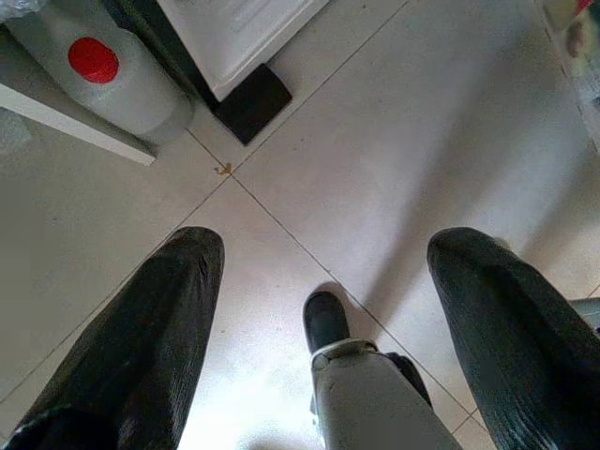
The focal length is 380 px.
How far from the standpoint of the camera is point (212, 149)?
24.43 inches

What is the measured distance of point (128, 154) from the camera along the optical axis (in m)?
0.53

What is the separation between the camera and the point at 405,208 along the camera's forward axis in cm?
62.6

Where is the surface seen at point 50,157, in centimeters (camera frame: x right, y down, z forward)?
(-40.6, -10.1, 60.7)

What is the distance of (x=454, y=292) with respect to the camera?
8.9cm

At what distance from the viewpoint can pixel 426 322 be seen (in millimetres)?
626

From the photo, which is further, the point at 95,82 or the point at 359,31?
the point at 359,31

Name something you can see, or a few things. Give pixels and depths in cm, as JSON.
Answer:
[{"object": "red cap", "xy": [95, 61], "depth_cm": 37.5}, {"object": "black door stop", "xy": [251, 102], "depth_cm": 58.0}, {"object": "pale tiled floor", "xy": [394, 141], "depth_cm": 62.6}]

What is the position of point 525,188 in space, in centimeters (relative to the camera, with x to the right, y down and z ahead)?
(37.1, -5.4, 63.0)

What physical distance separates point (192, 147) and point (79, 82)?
0.24 metres

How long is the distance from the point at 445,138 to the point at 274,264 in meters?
0.35

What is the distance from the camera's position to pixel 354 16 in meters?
0.62

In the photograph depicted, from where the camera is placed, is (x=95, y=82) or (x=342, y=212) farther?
(x=342, y=212)

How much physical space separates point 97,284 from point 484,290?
65.8 cm

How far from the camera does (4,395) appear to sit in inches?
23.86

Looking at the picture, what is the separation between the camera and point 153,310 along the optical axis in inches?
2.45

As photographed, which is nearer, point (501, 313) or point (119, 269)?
point (501, 313)

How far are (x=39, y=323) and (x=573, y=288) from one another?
34.77 inches
